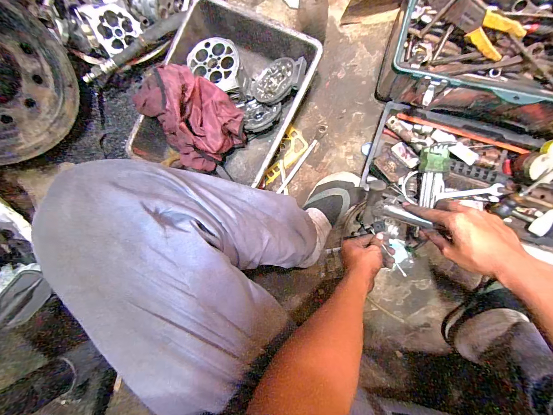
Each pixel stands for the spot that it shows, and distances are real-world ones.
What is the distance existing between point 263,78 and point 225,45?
113 mm

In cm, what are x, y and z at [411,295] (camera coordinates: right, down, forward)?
(31.9, 20.8, 61.3)

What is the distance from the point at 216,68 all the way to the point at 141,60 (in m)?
0.21

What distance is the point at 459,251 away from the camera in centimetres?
37.1

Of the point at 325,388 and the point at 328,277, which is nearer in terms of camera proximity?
the point at 325,388

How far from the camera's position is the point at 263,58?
0.63 meters

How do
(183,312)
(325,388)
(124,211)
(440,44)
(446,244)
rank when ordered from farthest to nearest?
(440,44), (446,244), (325,388), (183,312), (124,211)

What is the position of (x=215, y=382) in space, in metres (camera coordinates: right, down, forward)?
(-0.058, 0.165, 0.243)

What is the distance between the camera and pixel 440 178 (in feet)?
1.83

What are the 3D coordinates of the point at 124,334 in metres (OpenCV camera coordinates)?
(-0.128, 0.107, 0.218)

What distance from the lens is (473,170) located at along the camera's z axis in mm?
561

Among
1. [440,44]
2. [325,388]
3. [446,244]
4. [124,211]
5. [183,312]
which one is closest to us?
[124,211]

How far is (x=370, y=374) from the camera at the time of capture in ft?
1.77

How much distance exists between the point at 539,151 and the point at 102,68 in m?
0.99

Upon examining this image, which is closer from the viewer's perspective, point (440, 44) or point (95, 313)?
point (95, 313)

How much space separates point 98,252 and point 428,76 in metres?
0.58

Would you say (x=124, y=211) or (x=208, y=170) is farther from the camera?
(x=208, y=170)

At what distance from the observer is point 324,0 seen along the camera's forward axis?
0.50 m

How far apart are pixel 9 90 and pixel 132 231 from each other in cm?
75.0

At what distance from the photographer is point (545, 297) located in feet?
0.97

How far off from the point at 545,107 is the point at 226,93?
24.71 inches

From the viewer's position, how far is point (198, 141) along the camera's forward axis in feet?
1.74

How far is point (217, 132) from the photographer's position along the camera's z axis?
0.54m
